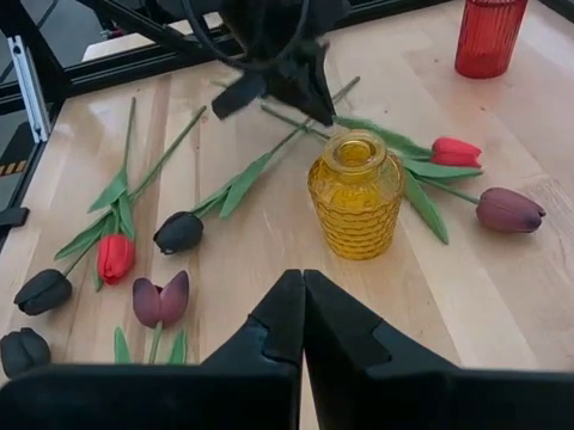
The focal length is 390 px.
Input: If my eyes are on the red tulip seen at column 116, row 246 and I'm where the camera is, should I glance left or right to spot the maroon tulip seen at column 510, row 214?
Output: right
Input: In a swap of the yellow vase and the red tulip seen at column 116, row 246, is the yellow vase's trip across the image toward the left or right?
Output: left
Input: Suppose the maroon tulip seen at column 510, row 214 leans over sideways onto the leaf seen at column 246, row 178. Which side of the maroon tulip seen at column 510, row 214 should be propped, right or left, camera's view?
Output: left
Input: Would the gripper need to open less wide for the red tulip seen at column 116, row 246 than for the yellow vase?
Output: yes
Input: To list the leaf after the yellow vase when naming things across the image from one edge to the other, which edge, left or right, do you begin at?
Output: right
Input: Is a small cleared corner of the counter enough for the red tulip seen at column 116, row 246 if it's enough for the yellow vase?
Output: yes
